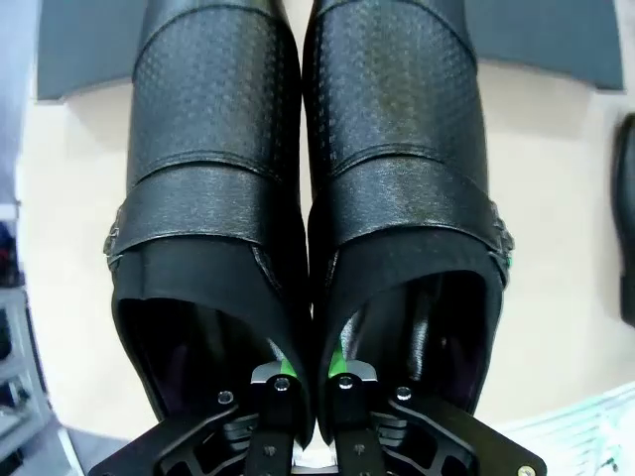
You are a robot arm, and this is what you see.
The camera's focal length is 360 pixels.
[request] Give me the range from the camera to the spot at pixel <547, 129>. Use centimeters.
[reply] 32.9 cm
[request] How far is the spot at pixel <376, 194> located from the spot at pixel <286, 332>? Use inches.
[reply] 1.9 in
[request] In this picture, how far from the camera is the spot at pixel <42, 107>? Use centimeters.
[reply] 31.6 cm
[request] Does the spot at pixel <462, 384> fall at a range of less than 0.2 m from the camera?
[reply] yes
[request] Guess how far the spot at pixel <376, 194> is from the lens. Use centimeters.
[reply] 10.3 cm
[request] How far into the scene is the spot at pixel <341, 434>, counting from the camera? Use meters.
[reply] 0.086 m
